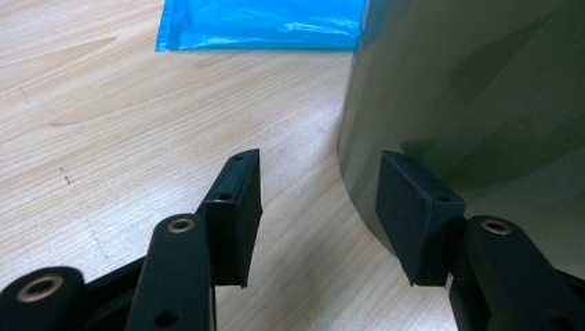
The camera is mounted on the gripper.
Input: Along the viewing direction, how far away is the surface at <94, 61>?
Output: 19.5 cm.
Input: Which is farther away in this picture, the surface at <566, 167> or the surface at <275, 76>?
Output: The surface at <275, 76>.
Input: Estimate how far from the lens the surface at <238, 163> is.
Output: 9.8 cm.
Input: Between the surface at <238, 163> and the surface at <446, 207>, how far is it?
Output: 6.1 cm.
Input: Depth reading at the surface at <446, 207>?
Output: 7.2 cm.
